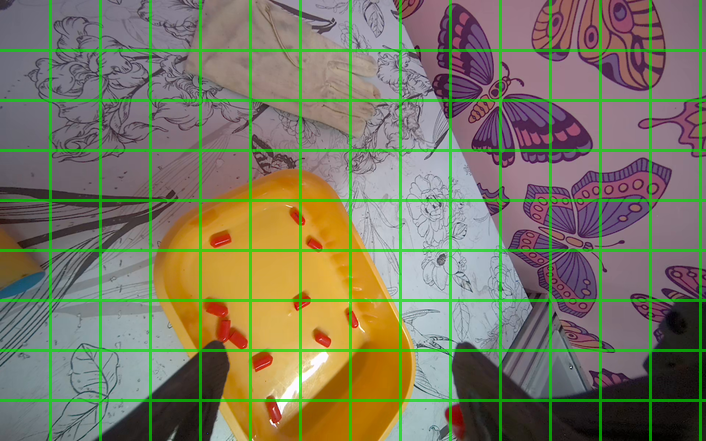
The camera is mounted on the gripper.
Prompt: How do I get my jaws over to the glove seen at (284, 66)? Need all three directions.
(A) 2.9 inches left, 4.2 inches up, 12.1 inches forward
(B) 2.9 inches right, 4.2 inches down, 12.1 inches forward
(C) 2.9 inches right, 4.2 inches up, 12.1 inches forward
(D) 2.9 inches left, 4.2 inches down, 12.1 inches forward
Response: A

